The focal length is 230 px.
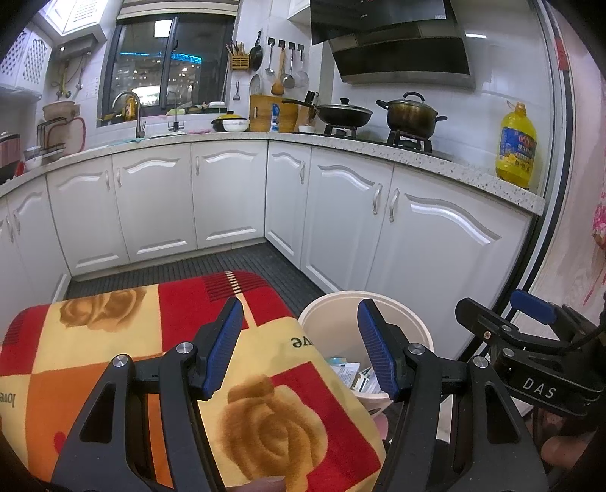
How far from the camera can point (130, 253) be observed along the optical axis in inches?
44.66

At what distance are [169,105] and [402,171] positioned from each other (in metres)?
1.777

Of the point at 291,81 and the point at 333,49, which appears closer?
the point at 333,49

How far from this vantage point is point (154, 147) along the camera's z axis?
38.32 inches

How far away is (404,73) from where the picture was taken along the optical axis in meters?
0.905

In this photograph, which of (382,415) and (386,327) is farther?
(382,415)

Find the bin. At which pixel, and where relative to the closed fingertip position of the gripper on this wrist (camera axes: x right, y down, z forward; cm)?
[326, 322], offset (5.9, 13.1, 36.9)

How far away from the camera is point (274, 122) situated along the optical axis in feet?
4.372

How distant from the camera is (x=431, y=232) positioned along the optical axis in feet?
1.947

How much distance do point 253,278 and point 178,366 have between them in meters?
0.356

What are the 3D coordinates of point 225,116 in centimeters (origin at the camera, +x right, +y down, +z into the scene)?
(-52.6, -93.3, 140.7)

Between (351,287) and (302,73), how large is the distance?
5.205 ft

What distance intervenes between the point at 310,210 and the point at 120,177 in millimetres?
1036

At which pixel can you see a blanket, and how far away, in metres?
[114,341], 0.232 metres

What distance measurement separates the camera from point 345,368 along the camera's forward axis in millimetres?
466

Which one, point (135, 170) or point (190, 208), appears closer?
point (135, 170)

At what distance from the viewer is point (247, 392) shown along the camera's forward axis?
0.710ft

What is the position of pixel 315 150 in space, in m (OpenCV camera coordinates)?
(0.068, -0.427, 0.965)

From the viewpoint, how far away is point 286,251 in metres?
1.377
